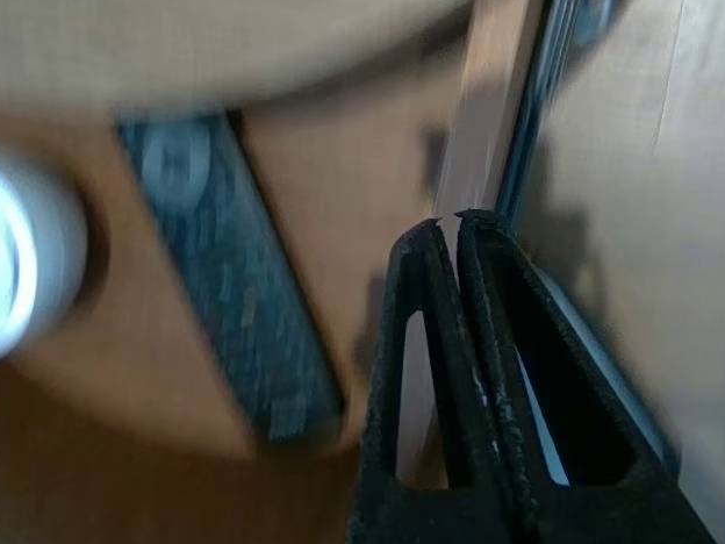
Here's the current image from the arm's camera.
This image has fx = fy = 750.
1. What's the distance to the surface at column 494, row 51 from the camera position? I need it in cm.
Somewhere near 18.9 cm.
2. At what distance from the camera does the surface at column 388, row 79 appear? I need it in cm.
Approximately 28.1 cm.
3. Range to the surface at column 148, row 452? I need it in cm.
Maybe 32.8 cm.
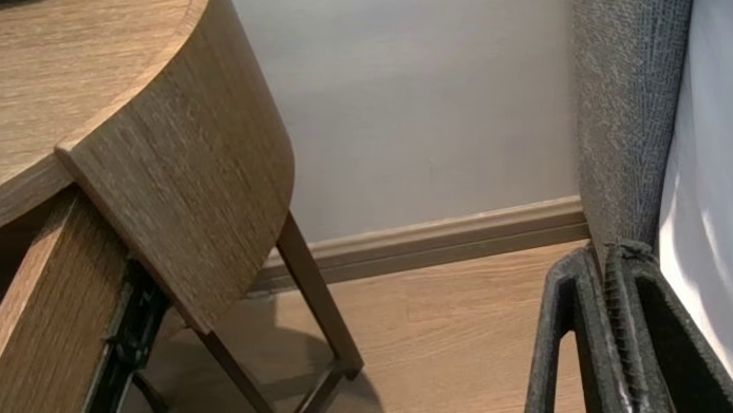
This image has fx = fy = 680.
4. What's the distance to the surface at column 236, row 224 from the camera position? I need it in cm.
Somewhere near 45.1 cm.
5. At what distance from the camera does the surface at column 440, row 64 appear? I need it in cm.
Approximately 79.6 cm.
6. Range to the surface at column 331, row 239? I need it in cm.
Maybe 108.6 cm.
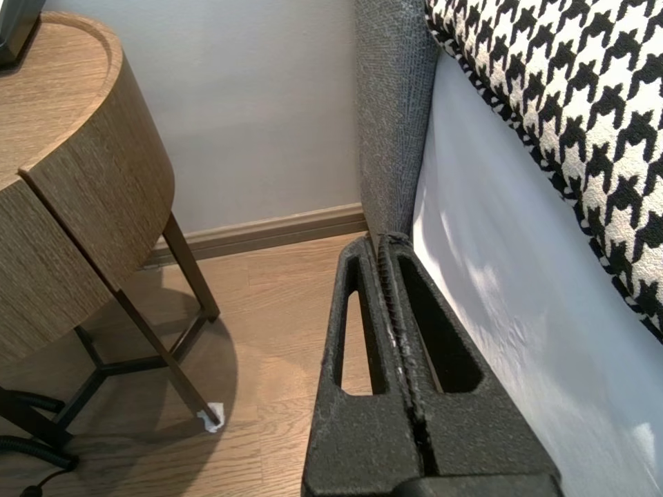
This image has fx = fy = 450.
7. What's the distance to the surface at column 217, row 248 from the camera position? I need it in cm.
Somewhere near 108.9 cm.
8. At what distance from the camera does the surface at column 42, row 288 appear? I need it in cm.
Approximately 35.2 cm.
9. Range to the surface at column 291, row 356? I need it in cm.
Maybe 90.5 cm.
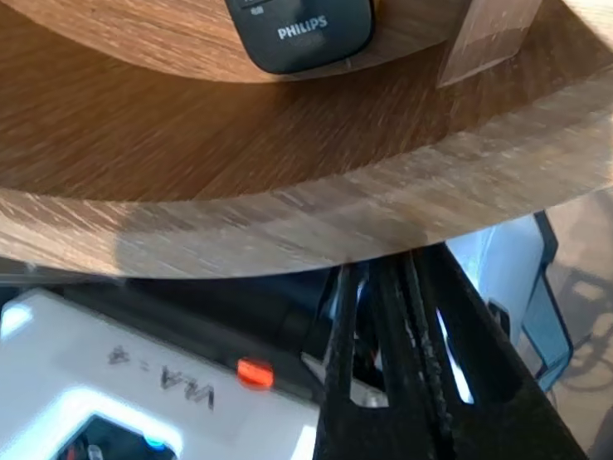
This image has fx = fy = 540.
10. What's the distance to the surface at column 201, row 346 from the camera position? I need it in cm.
Somewhere near 32.3 cm.
11. At what distance from the camera does the surface at column 511, row 258 appear? I need it in cm.
Approximately 48.5 cm.
12. Range to the surface at column 592, row 379? I need it in cm.
Maybe 82.3 cm.
